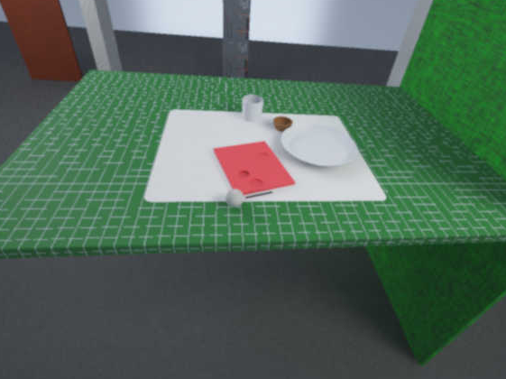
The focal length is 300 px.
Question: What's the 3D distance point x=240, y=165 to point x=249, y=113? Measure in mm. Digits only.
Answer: 255

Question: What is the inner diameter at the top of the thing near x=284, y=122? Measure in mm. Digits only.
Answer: 55

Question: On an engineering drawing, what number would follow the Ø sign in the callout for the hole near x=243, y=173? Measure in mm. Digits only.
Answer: 29

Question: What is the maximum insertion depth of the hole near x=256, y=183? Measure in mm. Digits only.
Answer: 5

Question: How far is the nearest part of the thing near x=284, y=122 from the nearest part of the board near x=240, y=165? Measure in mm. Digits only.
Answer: 82

